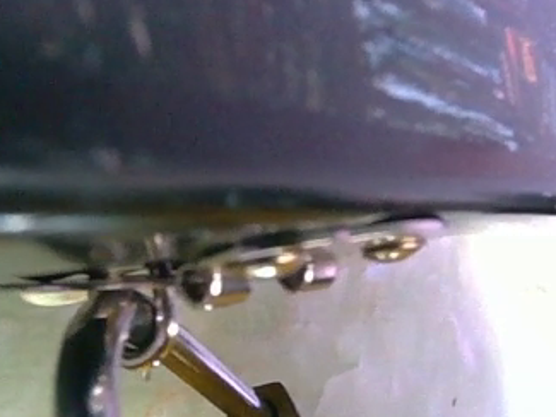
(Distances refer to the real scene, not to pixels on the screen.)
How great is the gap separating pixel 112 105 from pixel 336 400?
0.507ft

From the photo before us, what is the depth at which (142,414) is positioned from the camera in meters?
0.130

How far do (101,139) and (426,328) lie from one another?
0.210 meters

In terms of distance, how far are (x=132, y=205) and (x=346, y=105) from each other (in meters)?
0.023

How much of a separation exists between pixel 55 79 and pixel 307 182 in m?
0.022

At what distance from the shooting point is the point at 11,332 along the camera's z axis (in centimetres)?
11.1

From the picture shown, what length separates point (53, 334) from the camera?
11.7 cm

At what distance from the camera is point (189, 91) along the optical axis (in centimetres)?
4.8

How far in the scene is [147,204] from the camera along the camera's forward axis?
46 millimetres

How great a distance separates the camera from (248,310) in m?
0.161

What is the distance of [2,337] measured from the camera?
0.360 ft

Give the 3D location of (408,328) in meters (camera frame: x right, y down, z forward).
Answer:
(0.044, 0.041, 0.226)

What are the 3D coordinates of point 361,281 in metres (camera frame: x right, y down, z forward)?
(0.026, 0.022, 0.206)

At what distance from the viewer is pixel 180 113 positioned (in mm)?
47

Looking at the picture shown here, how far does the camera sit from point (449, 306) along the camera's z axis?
25.7cm

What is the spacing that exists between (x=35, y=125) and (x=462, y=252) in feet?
0.832

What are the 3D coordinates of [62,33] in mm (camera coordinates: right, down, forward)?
(-13, -11, 42)
